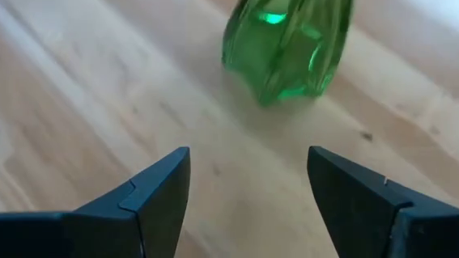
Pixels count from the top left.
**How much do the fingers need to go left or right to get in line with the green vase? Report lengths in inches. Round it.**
Estimate: 1 inch to the right.

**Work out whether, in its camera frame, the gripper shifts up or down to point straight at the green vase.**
Go up.

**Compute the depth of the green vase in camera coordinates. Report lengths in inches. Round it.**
5 inches.

